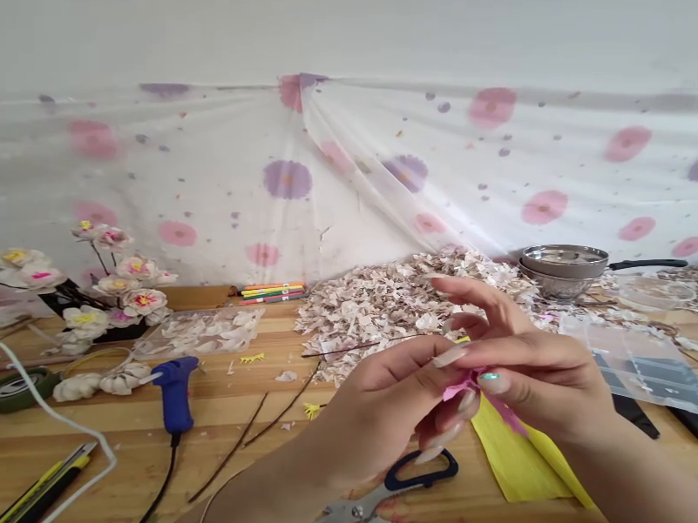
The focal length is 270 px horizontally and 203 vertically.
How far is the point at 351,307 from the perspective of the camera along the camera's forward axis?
527 millimetres

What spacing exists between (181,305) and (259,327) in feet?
0.729

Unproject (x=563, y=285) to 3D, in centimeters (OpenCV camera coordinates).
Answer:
(45.5, 6.6, 53.5)

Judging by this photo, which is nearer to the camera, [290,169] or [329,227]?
[290,169]

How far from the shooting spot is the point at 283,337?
1.671 ft

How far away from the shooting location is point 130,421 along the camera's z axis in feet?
1.236

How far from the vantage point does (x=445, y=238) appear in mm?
590

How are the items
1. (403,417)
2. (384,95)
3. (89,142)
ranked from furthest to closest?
(89,142), (384,95), (403,417)

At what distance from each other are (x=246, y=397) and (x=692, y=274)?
1.054 m

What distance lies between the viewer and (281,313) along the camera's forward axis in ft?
1.925

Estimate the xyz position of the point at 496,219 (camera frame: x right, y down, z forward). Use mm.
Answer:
(324, -122, 578)

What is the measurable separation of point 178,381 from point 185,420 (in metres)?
0.064

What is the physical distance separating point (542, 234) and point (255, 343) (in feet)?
2.229

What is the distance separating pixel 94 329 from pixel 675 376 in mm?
870

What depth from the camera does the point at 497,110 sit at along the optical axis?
466 millimetres

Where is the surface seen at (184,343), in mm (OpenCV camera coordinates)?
(-296, 200, 513)

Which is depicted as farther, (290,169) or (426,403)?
(290,169)

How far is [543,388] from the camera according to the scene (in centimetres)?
11.8

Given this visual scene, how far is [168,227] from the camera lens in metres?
0.620

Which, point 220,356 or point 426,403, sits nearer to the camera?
point 426,403

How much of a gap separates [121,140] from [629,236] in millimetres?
1063

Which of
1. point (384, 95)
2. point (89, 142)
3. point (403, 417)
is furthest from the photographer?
point (89, 142)

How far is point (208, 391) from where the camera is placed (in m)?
0.412
